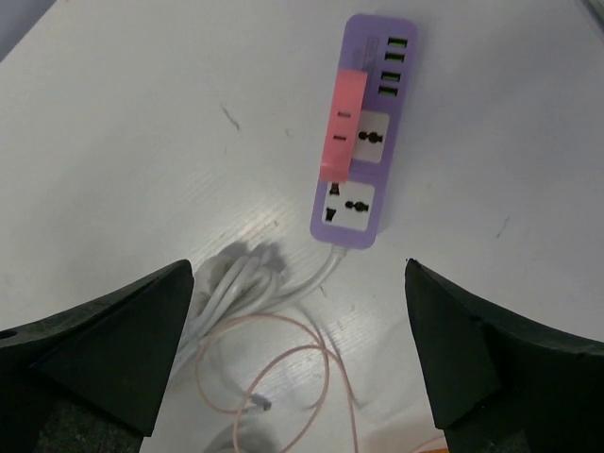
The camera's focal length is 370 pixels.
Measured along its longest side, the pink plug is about 3 inches.
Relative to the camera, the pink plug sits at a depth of 9 inches.
